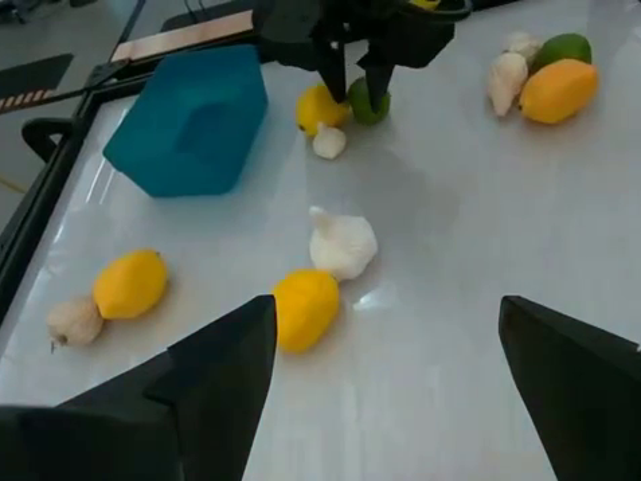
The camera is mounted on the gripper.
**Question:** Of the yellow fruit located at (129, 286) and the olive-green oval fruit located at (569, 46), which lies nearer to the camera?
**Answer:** Going with the yellow fruit.

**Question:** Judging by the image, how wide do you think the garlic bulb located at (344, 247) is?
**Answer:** roughly 0.053 m

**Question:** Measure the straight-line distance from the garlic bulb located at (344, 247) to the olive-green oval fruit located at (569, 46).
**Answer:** Somewhere around 0.300 m.

